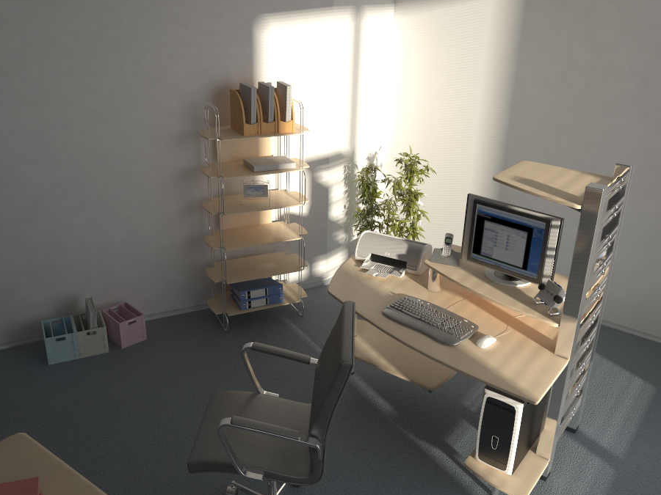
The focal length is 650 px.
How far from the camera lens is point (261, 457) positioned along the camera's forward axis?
2.68 m

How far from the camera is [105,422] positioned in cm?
366

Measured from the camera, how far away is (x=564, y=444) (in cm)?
359

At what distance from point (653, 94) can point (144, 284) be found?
364 cm

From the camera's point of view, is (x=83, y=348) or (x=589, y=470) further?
(x=83, y=348)

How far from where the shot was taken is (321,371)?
9.01 feet

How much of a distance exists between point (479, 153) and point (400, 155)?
61cm

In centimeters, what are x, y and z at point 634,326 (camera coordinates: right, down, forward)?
(220, 57, 472)

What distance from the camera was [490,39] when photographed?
4693mm

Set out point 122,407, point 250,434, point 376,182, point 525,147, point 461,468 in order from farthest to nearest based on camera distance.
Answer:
point 376,182 > point 525,147 > point 122,407 > point 461,468 > point 250,434

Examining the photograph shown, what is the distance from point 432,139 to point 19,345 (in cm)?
338

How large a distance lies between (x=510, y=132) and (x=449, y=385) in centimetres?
197

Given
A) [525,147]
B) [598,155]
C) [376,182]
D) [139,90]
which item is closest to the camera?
[139,90]

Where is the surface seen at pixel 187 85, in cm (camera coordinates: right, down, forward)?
(-93, -106, 423)

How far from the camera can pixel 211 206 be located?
4368 millimetres

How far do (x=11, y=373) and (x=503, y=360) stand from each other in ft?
9.77

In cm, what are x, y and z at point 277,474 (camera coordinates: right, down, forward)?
(-21, 91, 263)

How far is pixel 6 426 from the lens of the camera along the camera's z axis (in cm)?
361

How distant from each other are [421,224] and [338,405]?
2.15 metres

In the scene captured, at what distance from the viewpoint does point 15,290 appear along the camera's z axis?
4.23m

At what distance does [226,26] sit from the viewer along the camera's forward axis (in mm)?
4199

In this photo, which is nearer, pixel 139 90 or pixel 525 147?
pixel 139 90

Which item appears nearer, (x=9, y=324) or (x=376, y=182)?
(x=9, y=324)
